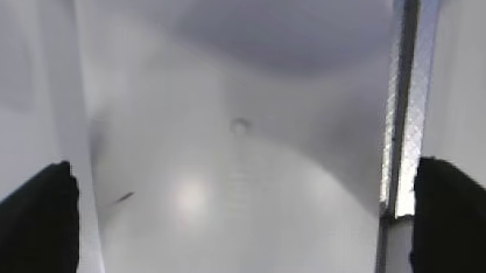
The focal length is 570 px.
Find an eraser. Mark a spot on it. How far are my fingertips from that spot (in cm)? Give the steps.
Where the fingertips would meet: at (244, 197), depth ≈ 12.1 cm
Eraser: at (231, 88), depth ≈ 11.9 cm
Forward = object depth − fingertip depth = 11.9 − 12.1 = -0.2 cm
Right of the fingertips ≈ -0.3 cm
Down from the fingertips ≈ -2.3 cm
Total distance = √(forward² + right² + down²) = √((-0.2)² + (-0.3)² + (-2.3)²) = 2.3 cm
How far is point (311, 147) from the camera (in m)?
0.124
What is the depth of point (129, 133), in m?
0.120
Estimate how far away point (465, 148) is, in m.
0.172
